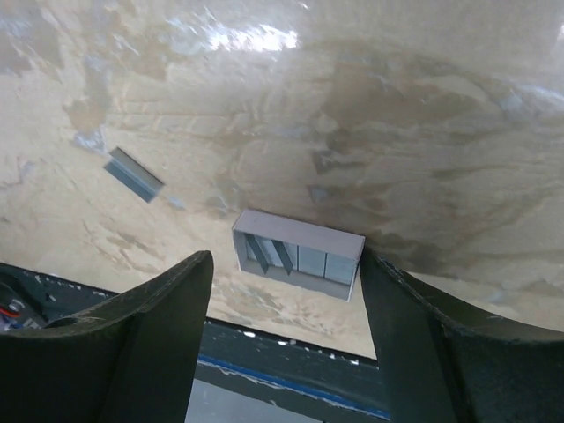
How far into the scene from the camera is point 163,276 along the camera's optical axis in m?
0.11

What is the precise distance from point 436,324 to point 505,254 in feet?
0.23

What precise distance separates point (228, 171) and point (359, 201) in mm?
55

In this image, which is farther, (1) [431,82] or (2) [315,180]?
(2) [315,180]

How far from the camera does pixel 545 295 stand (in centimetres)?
13.0

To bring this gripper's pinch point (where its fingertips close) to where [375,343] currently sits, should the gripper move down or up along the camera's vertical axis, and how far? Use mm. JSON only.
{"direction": "down", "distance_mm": 28}

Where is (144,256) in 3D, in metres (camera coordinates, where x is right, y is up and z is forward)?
(-0.091, -0.025, 0.218)

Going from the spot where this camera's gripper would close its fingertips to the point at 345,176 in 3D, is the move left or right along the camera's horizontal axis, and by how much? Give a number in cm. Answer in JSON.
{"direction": "right", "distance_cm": 2.2}

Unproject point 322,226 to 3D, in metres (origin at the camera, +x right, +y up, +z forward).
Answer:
(0.014, -0.004, 0.146)

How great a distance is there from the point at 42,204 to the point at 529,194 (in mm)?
257

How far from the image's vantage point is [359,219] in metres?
0.14

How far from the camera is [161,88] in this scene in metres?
0.13

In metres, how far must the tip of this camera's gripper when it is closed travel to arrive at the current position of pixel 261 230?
0.02

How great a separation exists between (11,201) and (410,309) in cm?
26.0

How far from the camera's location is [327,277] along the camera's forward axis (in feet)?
0.53

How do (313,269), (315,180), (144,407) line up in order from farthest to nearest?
(313,269) > (315,180) > (144,407)

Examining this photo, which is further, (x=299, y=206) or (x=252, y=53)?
(x=299, y=206)

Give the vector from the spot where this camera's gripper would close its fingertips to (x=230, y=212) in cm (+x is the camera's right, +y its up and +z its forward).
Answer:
(-2.6, 2.0, 1.1)

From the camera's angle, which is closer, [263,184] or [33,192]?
[263,184]

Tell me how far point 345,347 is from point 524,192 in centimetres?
14.0

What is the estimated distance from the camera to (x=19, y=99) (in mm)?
157

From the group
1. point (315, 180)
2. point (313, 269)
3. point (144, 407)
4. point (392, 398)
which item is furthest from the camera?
point (313, 269)

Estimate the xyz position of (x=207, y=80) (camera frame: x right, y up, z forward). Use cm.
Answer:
(-2.8, 4.6, 11.8)

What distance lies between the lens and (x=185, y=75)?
11.9 centimetres

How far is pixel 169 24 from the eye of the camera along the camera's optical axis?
109 millimetres

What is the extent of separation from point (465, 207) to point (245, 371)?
22.4cm

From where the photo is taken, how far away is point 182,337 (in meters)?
0.11
